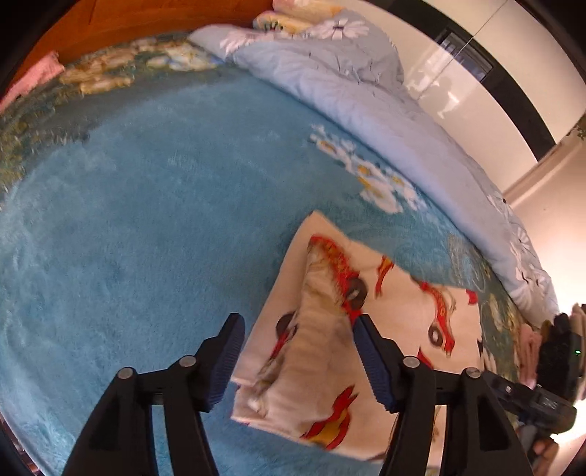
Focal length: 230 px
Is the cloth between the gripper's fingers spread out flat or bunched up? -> It is bunched up, with a raised fold between the fingers.
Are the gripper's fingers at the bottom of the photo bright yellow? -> No, they're black.
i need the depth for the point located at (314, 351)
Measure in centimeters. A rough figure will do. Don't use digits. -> Ten centimetres.
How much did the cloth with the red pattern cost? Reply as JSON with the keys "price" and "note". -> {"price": null, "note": "The photo can't show what the cloth cost."}
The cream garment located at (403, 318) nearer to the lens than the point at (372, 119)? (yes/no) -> Yes.
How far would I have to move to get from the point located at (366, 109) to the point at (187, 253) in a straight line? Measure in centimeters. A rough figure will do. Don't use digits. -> Thirty-eight centimetres.
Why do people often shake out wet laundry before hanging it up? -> Shaking it out loosens creases, so it dries with fewer wrinkles.
